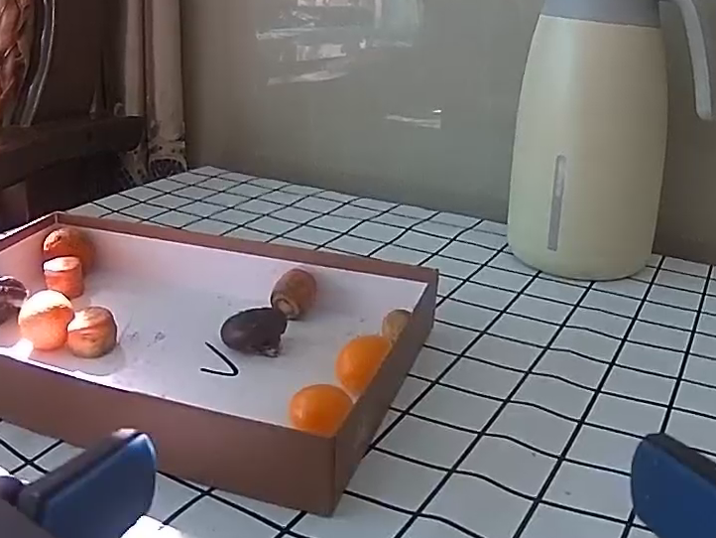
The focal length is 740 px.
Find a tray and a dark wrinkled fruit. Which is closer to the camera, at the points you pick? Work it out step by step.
Tray: pixel (217, 425), depth ~ 33.1 cm
Dark wrinkled fruit: pixel (256, 332), depth ~ 46.5 cm
Comparison: 33.1 < 46.5
Closer to the camera: tray
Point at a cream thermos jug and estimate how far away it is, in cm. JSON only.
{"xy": [592, 107], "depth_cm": 56.8}
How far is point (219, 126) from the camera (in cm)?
93.8
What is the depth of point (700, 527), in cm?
10.2
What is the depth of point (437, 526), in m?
0.329
